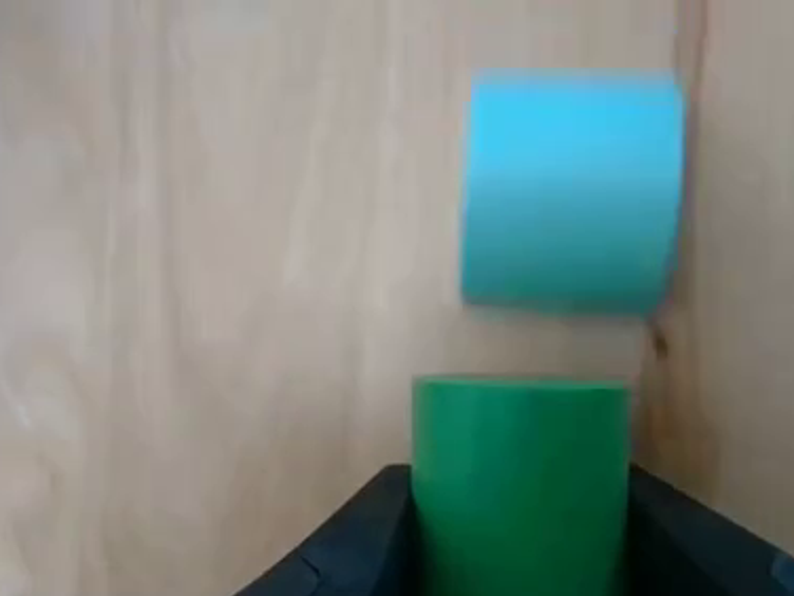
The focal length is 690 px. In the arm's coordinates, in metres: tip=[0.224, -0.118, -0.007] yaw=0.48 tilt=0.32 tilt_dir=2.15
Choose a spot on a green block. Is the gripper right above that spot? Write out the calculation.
Green block: pixel (524, 527)
Going straight down, the gripper lands at: (506, 506)
Error right in the image ~ 0.000 m
Error up in the image ~ 0.003 m
Image right, in the arm's axes = (cos(yaw), sin(yaw)) = (cos(0.48), sin(0.48)) = (0.887, 0.462)
Image up, in the arm's axes = (-sin(yaw), cos(yaw)) = (-0.462, 0.887)
Move = error right * image right + error up * image up = 0.000 * (0.887, 0.462) + 0.003 * (-0.462, 0.887) = (-0.001, 0.003) m
Goal = tip + move = (0.224, -0.118) + (-0.001, 0.003) = (0.223, -0.115) m
Distance to move = sqrt((-0.001)**2 + 0.003**2) = 0.003 m
Lined up (within 0.02 m)? 0.003 < 0.02, so yes
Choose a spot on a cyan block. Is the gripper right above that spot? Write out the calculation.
Cyan block: pixel (575, 191)
Going straight down, the gripper lands at: (506, 506)
Error right in the image ~ 0.008 m
Error up in the image ~ 0.045 m
Image right, in the arm's axes = (cos(yaw), sin(yaw)) = (cos(0.48), sin(0.48)) = (0.887, 0.462)
Image up, in the arm's axes = (-sin(yaw), cos(yaw)) = (-0.462, 0.887)
Move = error right * image right + error up * image up = 0.008 * (0.887, 0.462) + 0.045 * (-0.462, 0.887) = (-0.014, 0.044) m
Goal = tip + move = (0.224, -0.118) + (-0.014, 0.044) = (0.210, -0.074) m
Distance to move = sqrt((-0.014)**2 + 0.044**2) = 0.046 m
Lined up (within 0.02 m)? 0.046 >= 0.02, so no
